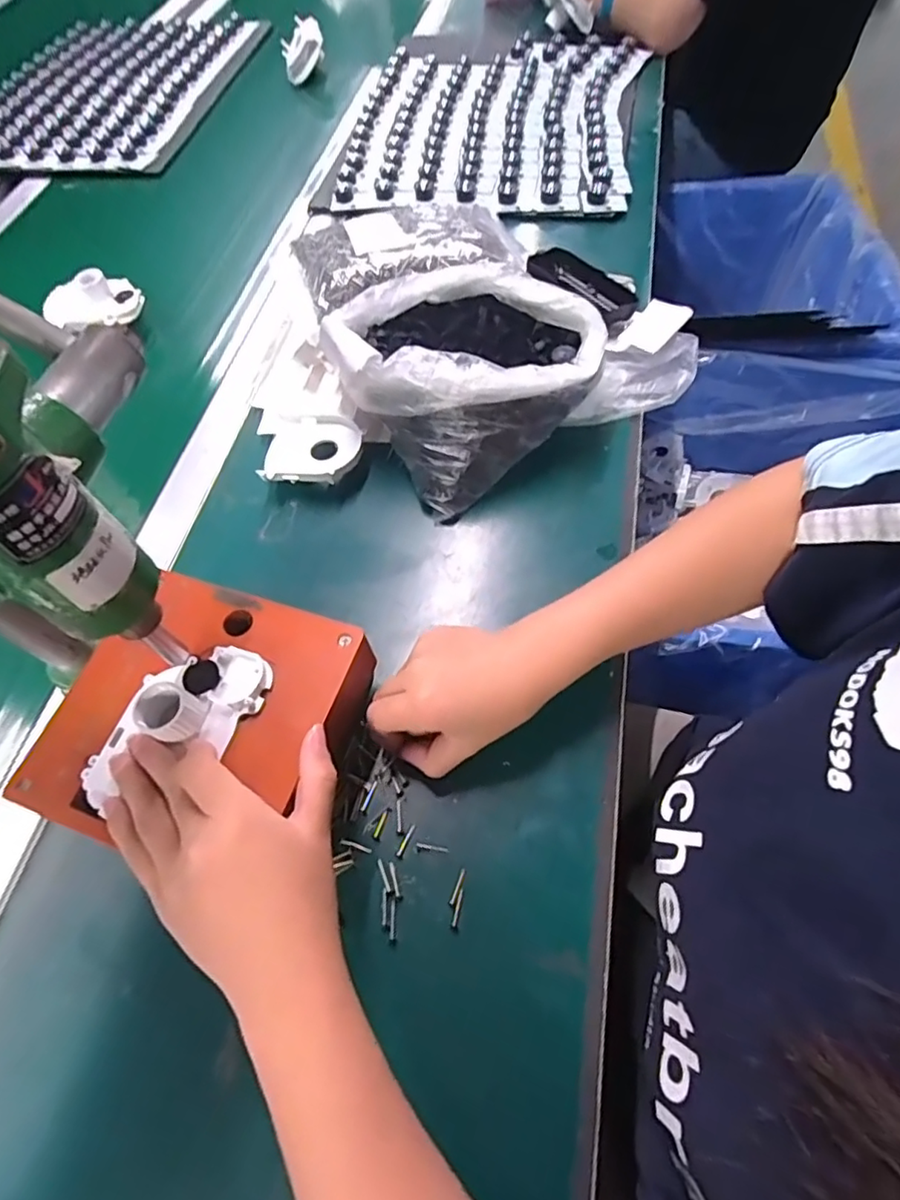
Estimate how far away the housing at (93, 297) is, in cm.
59.3
